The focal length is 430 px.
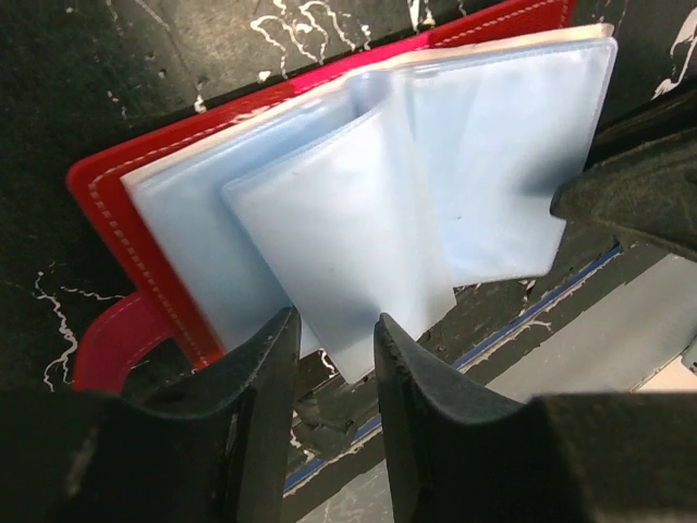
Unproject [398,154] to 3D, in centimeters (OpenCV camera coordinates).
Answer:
(1.6, -3.1, 12.2)

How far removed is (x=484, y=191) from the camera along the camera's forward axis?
0.143 metres

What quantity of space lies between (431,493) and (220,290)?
3.38 inches

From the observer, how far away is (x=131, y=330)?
4.93 inches

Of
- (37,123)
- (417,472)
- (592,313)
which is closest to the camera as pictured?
(417,472)

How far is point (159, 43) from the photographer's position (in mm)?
92

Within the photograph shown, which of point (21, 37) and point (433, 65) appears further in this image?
point (433, 65)

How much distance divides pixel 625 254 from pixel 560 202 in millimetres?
224

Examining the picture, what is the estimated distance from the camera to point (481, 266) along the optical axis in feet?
0.550

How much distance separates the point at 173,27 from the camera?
92mm

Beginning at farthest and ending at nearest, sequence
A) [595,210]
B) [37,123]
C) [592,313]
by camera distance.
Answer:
[592,313]
[595,210]
[37,123]

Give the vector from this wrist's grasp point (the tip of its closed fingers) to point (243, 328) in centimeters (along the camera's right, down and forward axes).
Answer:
(-3.0, 0.2, -0.9)

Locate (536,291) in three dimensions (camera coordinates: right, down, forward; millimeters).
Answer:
(124, 17, 269)

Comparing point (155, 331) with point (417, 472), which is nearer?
point (417, 472)

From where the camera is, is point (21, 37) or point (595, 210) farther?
point (595, 210)

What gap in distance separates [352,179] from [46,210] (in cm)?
7.5

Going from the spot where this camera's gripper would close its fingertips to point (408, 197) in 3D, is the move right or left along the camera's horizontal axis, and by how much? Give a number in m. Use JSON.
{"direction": "right", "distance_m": 0.023}

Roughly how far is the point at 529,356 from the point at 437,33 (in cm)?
27.5

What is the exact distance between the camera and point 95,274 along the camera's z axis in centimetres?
11.3

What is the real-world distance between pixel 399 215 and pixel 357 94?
38mm

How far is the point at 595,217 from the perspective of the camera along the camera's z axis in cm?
13.4

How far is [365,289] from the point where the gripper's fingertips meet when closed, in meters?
0.017

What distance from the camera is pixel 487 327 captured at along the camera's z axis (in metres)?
0.262

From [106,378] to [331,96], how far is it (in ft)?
0.347

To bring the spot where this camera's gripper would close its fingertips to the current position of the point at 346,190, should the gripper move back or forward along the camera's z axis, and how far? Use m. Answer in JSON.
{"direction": "back", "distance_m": 0.031}

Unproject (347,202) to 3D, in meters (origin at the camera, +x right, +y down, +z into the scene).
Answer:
(0.002, -0.017, 0.120)

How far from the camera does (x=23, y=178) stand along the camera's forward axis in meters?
0.093
